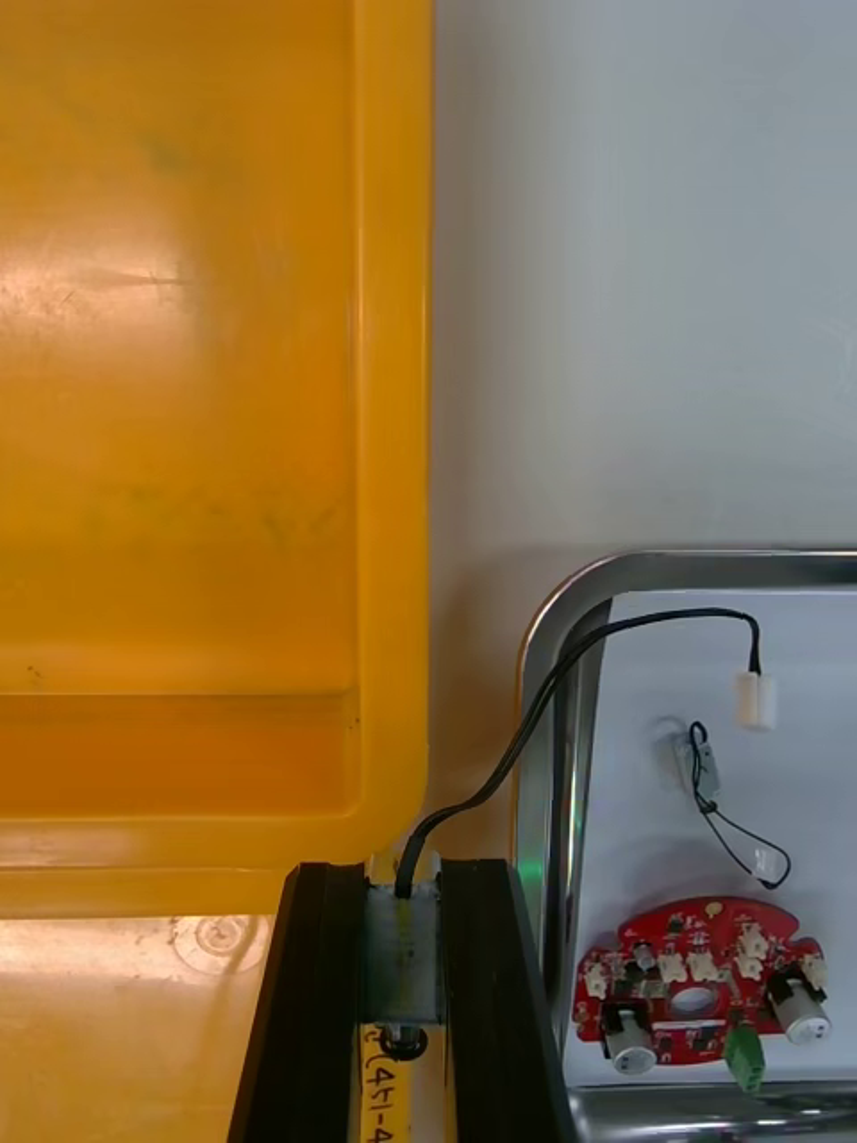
<question>Give me the depth of the small white connector located at (x=757, y=700). Answer in a sentence.</question>
<answer>The camera is separated from the small white connector located at (x=757, y=700) by 24.4 centimetres.</answer>
<question>which is nearer, the red circuit board or the yellow bin
Answer in a sentence.</question>
<answer>Comparing how far the red circuit board and the yellow bin are from the camera, the nearer is the yellow bin.</answer>
<question>Give me the width of the small white connector located at (x=757, y=700), please. Answer in a sentence.</question>
<answer>To fit around the small white connector located at (x=757, y=700), the fingers should spread 1.3 centimetres.</answer>
